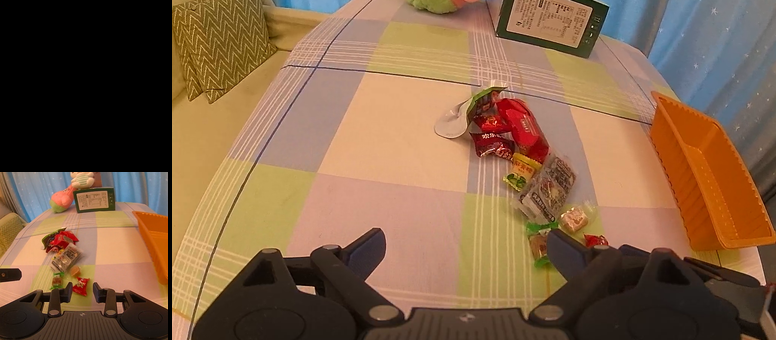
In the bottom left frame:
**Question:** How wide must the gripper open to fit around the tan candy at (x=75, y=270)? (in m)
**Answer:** 0.026 metres

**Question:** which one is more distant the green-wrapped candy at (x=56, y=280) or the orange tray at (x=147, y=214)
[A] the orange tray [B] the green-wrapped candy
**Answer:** [A] the orange tray

